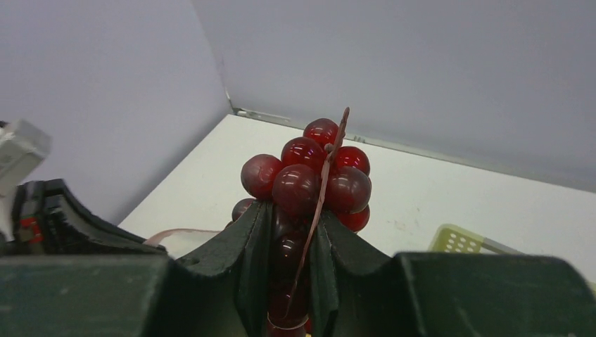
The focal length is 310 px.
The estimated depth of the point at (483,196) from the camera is 62.0 centimeters.
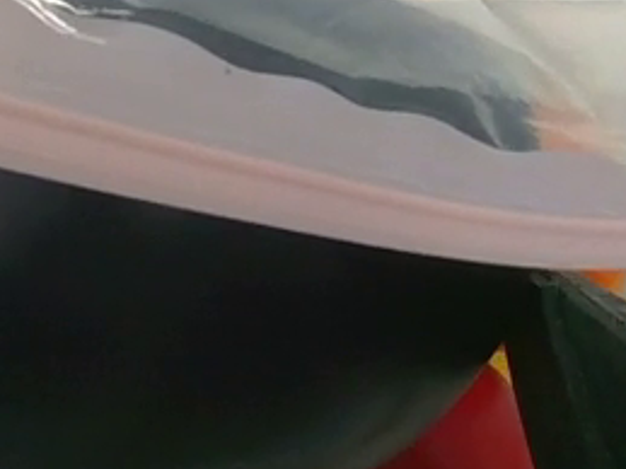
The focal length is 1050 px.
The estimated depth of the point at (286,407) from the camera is 12.2 centimeters.
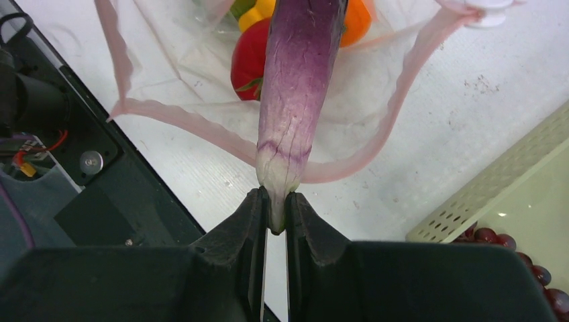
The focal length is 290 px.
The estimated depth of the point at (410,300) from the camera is 3.0 centimeters.
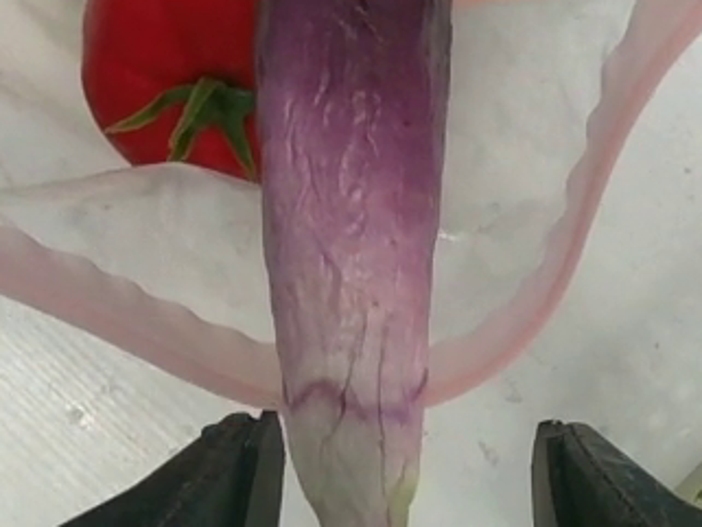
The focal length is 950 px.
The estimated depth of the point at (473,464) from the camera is 35.2 centimeters.
